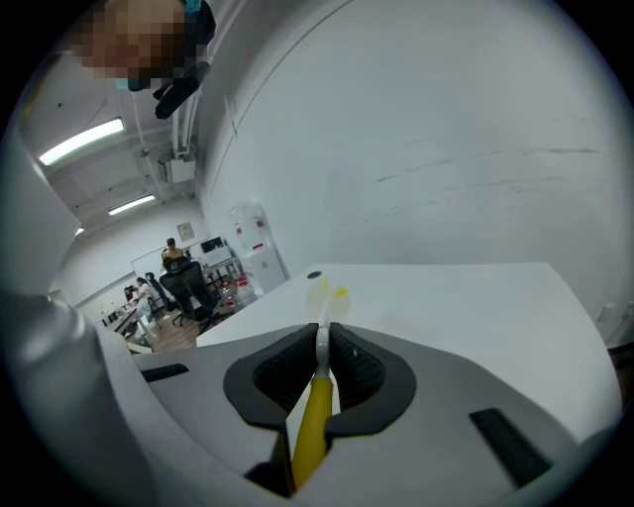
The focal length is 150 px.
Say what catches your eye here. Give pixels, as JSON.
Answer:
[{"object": "yellow-handled brush", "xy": [311, 425]}]

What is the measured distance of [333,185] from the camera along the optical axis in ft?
2.509

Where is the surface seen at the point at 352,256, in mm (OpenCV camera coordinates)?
(171, 34, 858)

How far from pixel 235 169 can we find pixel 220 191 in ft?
2.792

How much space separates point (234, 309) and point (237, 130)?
2.302 meters

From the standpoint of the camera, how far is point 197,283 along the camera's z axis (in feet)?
4.627

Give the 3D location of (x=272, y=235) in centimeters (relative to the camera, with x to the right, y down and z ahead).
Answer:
(-47.1, -15.1, 136.7)

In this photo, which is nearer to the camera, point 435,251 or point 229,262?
point 435,251

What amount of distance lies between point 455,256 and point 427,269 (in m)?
0.249

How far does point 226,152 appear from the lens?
1.479 m

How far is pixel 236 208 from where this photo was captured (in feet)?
4.074

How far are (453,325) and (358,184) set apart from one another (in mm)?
658

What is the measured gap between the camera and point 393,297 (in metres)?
0.337

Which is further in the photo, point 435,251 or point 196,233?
point 196,233

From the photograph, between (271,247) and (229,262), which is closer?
(271,247)

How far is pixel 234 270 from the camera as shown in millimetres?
3189

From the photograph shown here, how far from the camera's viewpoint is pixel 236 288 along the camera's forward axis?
6.617 feet

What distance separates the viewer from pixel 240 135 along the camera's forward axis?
1.165m
